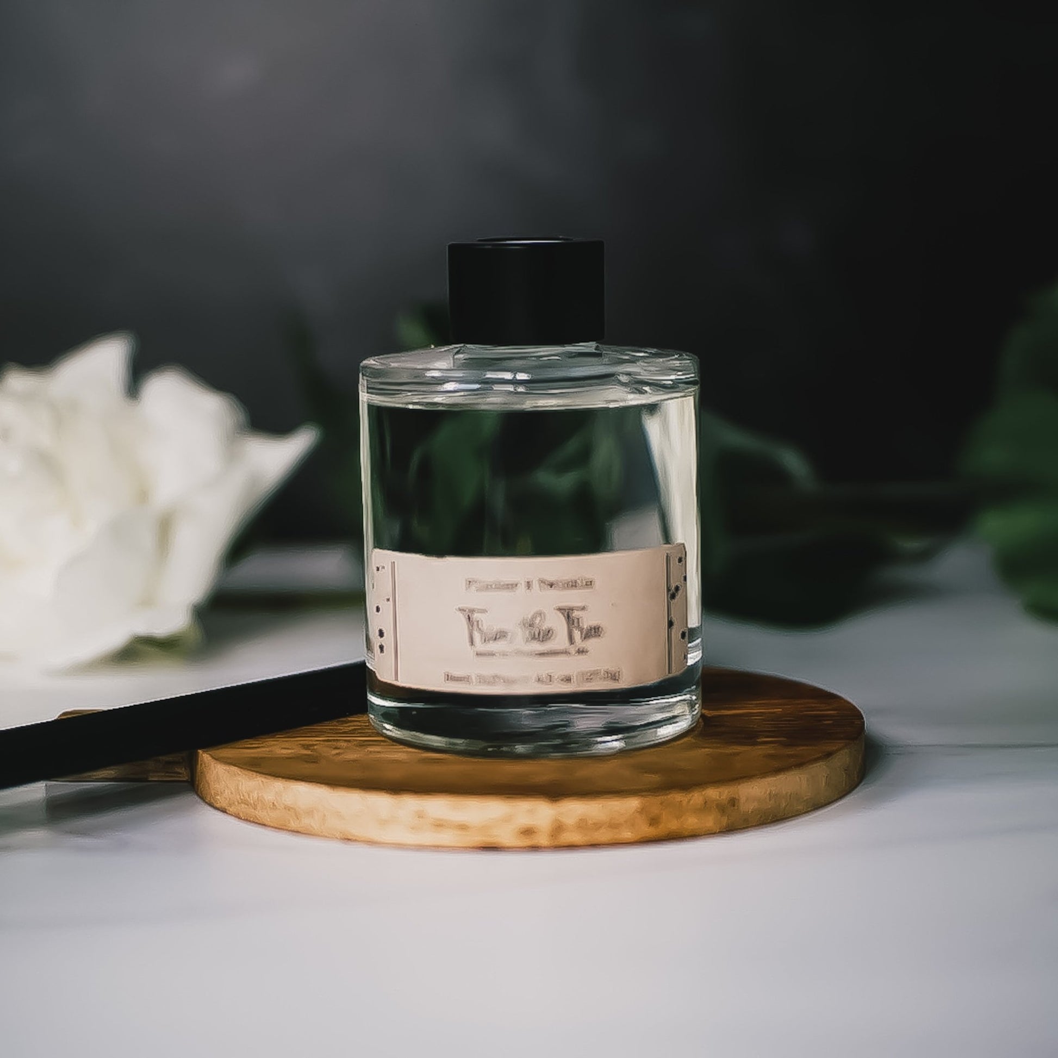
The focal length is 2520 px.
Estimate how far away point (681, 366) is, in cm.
54.7
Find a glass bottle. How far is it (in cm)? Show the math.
Position in the image: (529, 517)
Opposite edges: (521, 242), (537, 754)
Size in pixels = sqrt((537 - 521)^2 + (754 - 242)^2) = 512 px
True size ≈ 10.8 cm
Distance = focal length * true size / size in pixels = 2520 * 10.8 / 512 = 53.2 cm
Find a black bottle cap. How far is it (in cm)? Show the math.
Position in the image: (526, 291)
Opposite edges: (449, 292), (602, 290)
Size in pixels = sqrt((602 - 449)^2 + (292 - 290)^2) = 153 px
True size ≈ 3.2 cm
Distance = focal length * true size / size in pixels = 2520 * 3.2 / 153 = 52.7 cm
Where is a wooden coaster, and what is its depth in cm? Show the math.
Position in the image: (553, 796)
Opposite edges: (199, 796), (860, 759)
Size in pixels = sqrt((860 - 199)^2 + (796 - 759)^2) = 662 px
True size ≈ 13.3 cm
Distance = focal length * true size / size in pixels = 2520 * 13.3 / 662 = 50.6 cm
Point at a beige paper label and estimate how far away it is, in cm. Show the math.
Position in the image: (529, 620)
Opposite edges: (367, 627), (685, 617)
Size in pixels = sqrt((685 - 367)^2 + (627 - 617)^2) = 318 px
True size ≈ 6.6 cm
Distance = focal length * true size / size in pixels = 2520 * 6.6 / 318 = 52.3 cm
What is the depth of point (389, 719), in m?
0.542
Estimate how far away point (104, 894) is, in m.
0.484
